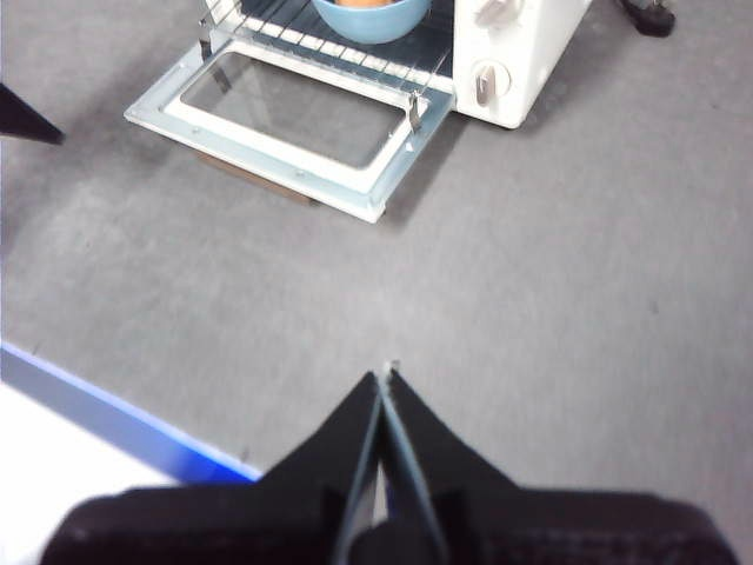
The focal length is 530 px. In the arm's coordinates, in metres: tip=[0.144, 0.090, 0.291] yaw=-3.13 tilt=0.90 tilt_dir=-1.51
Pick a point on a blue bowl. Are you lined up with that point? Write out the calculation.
Blue bowl: at (380, 24)
Where the gripper would land if lowered straight down: (402, 518)
Offset right in the image ≈ -0.014 m
Offset up in the image ≈ 0.364 m
Image right, in the arm's axes = (cos(yaw), sin(yaw)) = (cos(-3.13), sin(-3.13)) = (-1.000, -0.012)
Image up, in the arm's axes = (-sin(yaw), cos(yaw)) = (0.012, -1.000)
Move = offset right × image right + offset up × image up = -0.014 × (-1.000, -0.012) + 0.364 × (0.012, -1.000) = (0.018, -0.364) m
New position = tip + move = (0.144, 0.090) + (0.018, -0.364) = (0.162, -0.274) m
Distance to move = √(0.018² + (-0.364)²) = 0.364 m
Lined up (within 0.02 m)? 0.364 ≥ 0.02, so no
